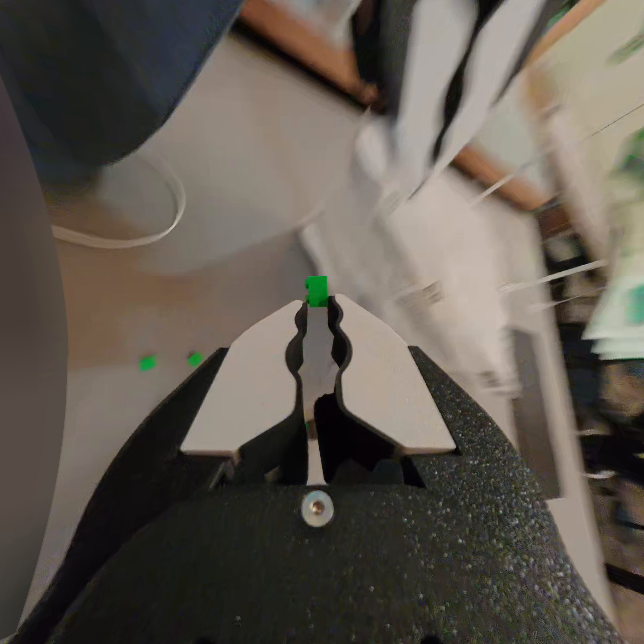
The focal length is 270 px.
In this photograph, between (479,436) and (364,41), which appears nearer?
(479,436)

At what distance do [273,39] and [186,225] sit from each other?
292mm

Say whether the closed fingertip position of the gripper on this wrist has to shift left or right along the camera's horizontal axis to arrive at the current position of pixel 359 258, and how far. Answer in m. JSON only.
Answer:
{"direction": "right", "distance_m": 0.031}

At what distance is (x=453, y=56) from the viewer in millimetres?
118

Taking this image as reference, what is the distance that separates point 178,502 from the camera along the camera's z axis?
54mm

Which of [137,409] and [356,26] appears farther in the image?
[137,409]

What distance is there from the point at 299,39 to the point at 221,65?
4.02 inches

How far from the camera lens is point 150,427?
0.068 m

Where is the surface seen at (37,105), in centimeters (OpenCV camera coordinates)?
(-15.4, -11.7, 14.6)

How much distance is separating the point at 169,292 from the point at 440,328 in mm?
209

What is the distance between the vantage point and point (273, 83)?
333mm

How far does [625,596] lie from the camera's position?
1636mm

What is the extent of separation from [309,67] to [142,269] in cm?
36.7

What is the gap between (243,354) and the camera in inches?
3.62

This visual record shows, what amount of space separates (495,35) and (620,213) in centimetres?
26.7

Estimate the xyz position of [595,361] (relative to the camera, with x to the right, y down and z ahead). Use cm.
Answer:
(154.0, 22.4, 152.1)

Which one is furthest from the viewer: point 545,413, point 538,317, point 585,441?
point 585,441

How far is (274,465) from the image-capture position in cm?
7.5

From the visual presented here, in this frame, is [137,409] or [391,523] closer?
[391,523]

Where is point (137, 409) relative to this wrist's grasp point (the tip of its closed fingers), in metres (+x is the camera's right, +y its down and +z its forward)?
(-0.132, 0.073, 0.052)

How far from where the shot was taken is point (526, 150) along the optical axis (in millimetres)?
549

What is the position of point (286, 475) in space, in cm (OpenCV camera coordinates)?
(-3.1, 13.2, 23.1)

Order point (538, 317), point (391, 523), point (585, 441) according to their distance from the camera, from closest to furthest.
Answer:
point (391, 523)
point (538, 317)
point (585, 441)

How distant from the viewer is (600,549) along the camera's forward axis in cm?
164.1

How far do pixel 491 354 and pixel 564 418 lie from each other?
1.571 feet

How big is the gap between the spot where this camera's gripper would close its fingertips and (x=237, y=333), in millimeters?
125

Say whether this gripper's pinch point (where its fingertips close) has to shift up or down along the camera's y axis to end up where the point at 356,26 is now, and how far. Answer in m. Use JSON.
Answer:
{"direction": "up", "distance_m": 0.128}
